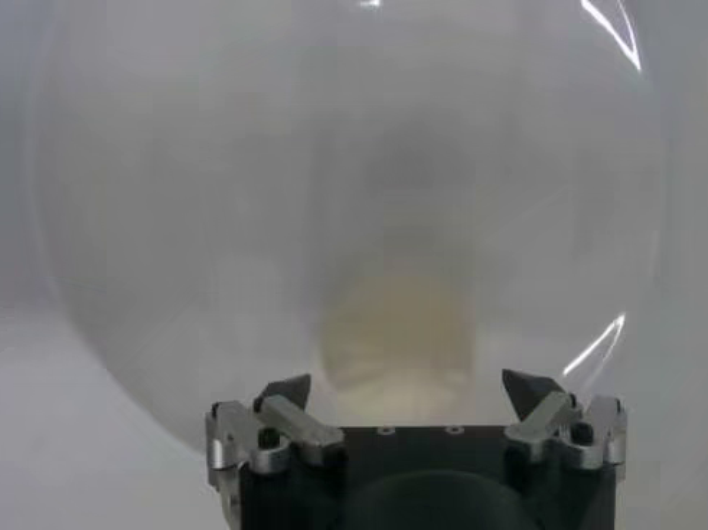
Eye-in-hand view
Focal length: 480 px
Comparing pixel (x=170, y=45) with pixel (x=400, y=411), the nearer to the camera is pixel (x=170, y=45).
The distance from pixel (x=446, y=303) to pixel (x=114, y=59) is nineteen centimetres.
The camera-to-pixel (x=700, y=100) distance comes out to twenty-nine centimetres.
